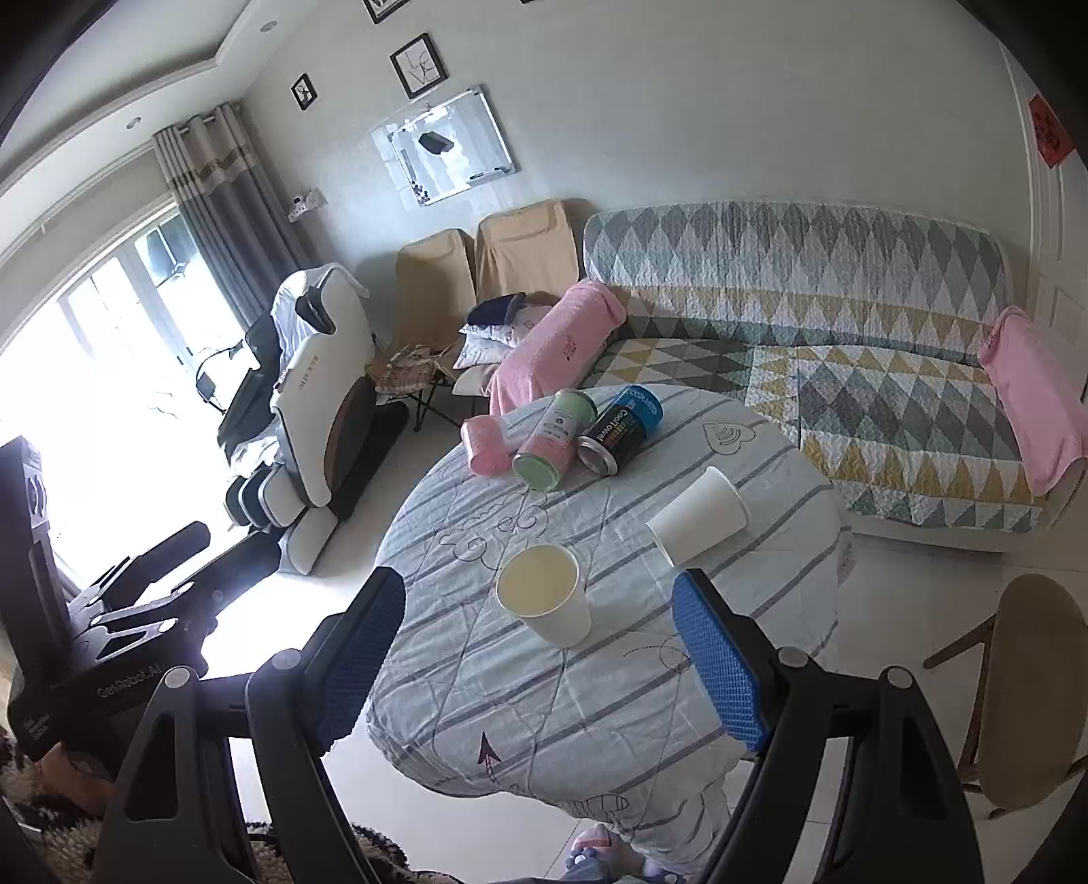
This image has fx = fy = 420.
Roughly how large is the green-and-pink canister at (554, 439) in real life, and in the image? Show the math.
Physical span ≈ 14.9 cm
Endpoints: (527, 485), (583, 392)
Apparent span = √((583 − 527)² + (485 − 392)²) = 109 px
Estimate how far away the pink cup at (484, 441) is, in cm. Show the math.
Physical span ≈ 9.0 cm
Endpoints: (478, 415), (493, 475)
Apparent span = √((493 − 478)² + (475 − 415)²) = 62 px
Distance = focal length × physical span ÷ apparent span = 420 × 9.0 ÷ 62 = 61.0 cm
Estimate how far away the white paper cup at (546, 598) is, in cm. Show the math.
Physical span ≈ 6.9 cm
Endpoints: (526, 624), (577, 560)
Apparent span = √((577 − 526)² + (624 − 560)²) = 82 px
Distance = focal length × physical span ÷ apparent span = 420 × 6.9 ÷ 82 = 35.3 cm
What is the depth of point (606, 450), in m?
0.491
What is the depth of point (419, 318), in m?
2.125
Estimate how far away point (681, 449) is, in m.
0.514
